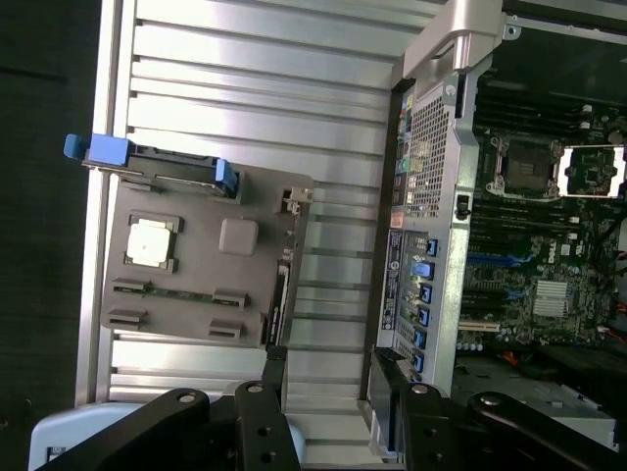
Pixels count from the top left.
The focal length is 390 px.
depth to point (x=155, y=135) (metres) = 0.44
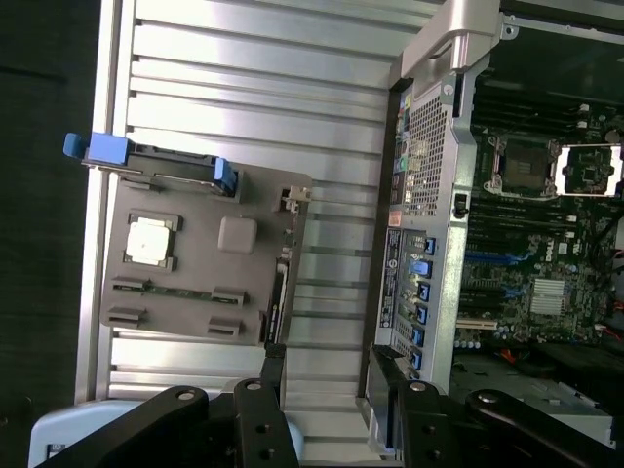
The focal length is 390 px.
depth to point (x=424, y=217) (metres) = 0.36
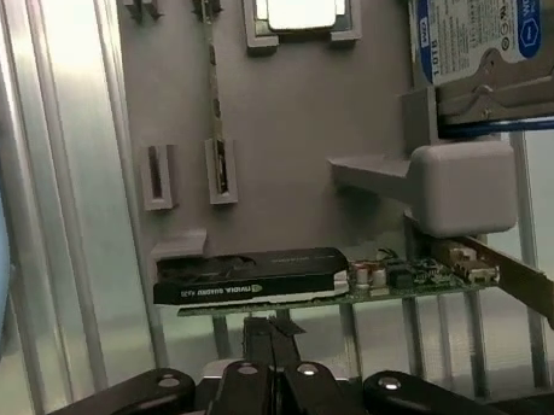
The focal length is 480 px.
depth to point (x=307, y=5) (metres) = 0.26
